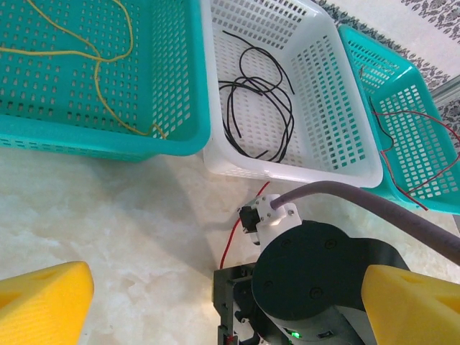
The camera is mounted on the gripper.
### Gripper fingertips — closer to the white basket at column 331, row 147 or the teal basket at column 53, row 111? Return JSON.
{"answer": "teal basket"}

